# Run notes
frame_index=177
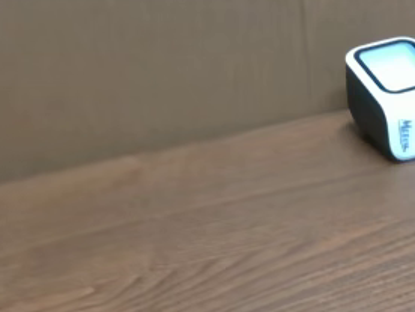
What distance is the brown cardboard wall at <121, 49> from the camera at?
59.0 centimetres
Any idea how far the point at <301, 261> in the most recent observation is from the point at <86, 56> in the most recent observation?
36.3 centimetres
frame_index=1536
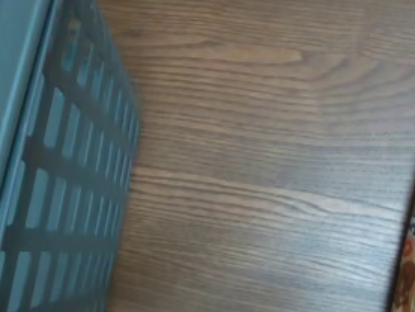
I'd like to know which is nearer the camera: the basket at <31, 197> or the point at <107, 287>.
the basket at <31, 197>
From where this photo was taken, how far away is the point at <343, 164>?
40.8 centimetres
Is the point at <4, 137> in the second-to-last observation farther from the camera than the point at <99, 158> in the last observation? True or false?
true
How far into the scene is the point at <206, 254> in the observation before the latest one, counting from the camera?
41.1 centimetres
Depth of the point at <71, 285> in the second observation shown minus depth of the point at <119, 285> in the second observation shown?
-12.7 centimetres
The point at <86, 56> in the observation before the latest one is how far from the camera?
59.1 centimetres
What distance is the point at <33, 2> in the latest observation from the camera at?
17.6 centimetres
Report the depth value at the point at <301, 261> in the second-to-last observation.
37.7 centimetres
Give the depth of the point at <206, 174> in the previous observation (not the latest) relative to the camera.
54.6 centimetres
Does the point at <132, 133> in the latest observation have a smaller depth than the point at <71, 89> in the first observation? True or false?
true
